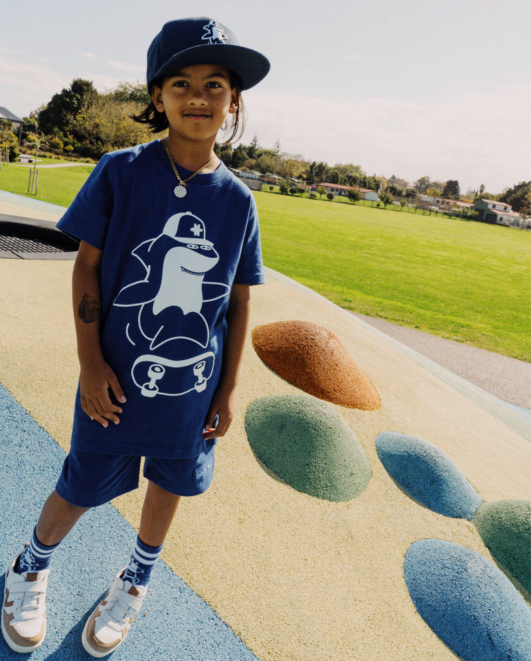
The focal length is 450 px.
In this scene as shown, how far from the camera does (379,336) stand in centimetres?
627

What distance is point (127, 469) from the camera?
1.59m

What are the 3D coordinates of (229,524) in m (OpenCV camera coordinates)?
(-0.19, 1.01, 2.31)

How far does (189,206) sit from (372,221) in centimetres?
3732

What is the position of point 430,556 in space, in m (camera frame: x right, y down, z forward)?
(0.88, 1.20, 2.37)

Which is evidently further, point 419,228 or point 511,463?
point 419,228

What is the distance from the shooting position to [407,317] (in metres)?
10.1

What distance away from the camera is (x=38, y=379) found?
9.85 feet

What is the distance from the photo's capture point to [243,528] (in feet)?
7.59

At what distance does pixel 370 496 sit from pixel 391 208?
70045 mm

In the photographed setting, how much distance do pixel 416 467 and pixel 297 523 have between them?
1000 millimetres

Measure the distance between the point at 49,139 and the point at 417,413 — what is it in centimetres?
5015

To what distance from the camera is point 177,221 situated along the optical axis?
1.37 metres

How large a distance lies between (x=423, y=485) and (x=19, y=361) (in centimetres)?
287

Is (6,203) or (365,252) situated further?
(365,252)

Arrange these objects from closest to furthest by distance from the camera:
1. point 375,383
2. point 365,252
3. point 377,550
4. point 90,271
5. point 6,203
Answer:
point 90,271 < point 377,550 < point 375,383 < point 6,203 < point 365,252

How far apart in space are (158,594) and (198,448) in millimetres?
795

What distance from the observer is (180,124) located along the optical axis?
1.40 metres

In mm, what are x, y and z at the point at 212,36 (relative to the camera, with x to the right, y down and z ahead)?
(-159, -887, 1343)

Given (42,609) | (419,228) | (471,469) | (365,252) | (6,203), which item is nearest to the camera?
(42,609)

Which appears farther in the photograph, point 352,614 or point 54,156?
point 54,156

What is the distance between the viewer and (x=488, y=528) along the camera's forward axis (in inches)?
108

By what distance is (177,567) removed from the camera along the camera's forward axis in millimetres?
2023
